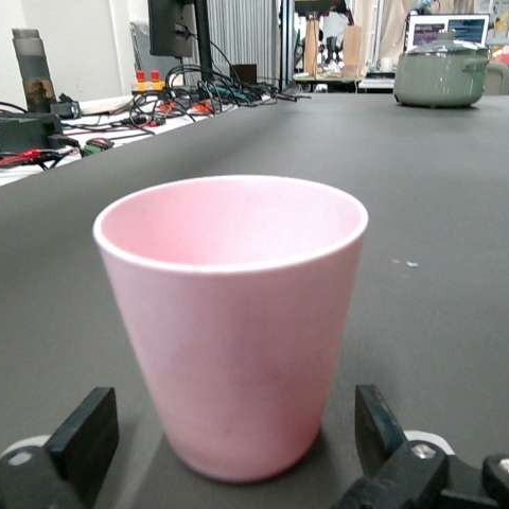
Q1. Which direction in the image, down or up, should the pink cup be moved toward the pot at [441, 74]?
A1. up

Q2. Depth from the camera, the pink cup as reference: is the pot at [441, 74] farther or closer?
A2. farther

Q3. If the pot at [441, 74] were picked up and set down at the pink cup, which way would it have moved across the image: left or right?
A3. left

Q4. Would a finger opening of 5 inches be wide enough for the pink cup? Return a boolean.
A4. true

